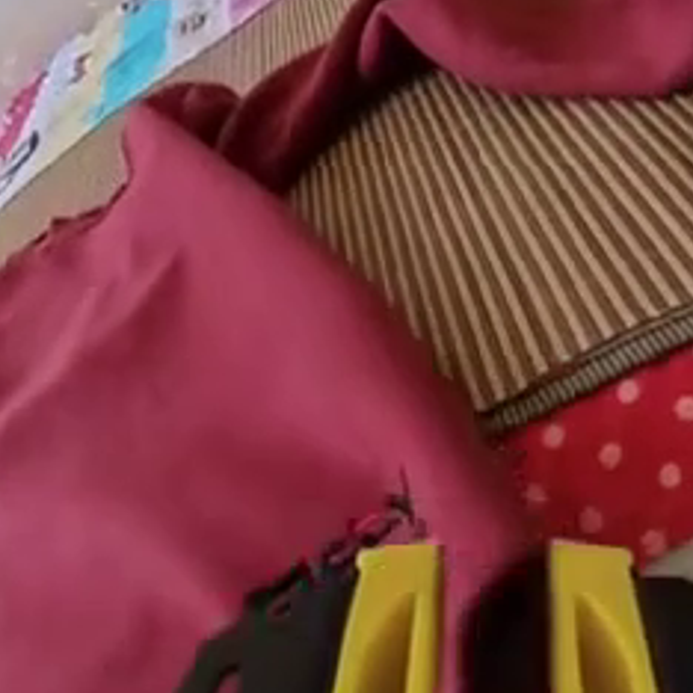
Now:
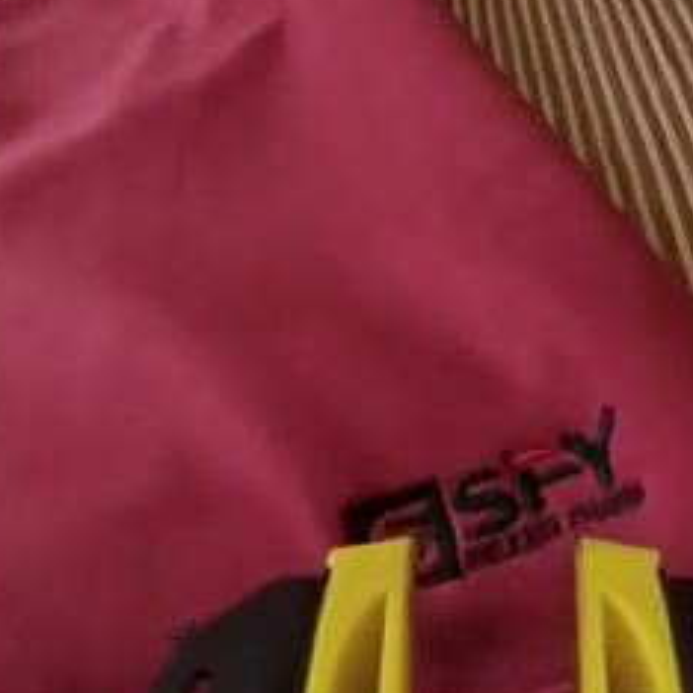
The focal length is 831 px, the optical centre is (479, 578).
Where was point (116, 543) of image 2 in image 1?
[103, 681]
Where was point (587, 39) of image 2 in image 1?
[406, 195]
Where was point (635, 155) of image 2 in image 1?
[441, 274]
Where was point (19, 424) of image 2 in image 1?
[28, 614]
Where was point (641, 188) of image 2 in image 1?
[446, 298]
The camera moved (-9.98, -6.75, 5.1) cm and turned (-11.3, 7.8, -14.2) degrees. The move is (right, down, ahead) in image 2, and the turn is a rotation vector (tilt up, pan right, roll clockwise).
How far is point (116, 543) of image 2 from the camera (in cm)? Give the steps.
Match in image 1: (103, 681)
Lens distortion: too large to triangulate
Depth: about 33.4 cm
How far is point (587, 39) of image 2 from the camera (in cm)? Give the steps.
Match in image 1: (406, 195)
Lens distortion: too large to triangulate
Depth: about 41.0 cm
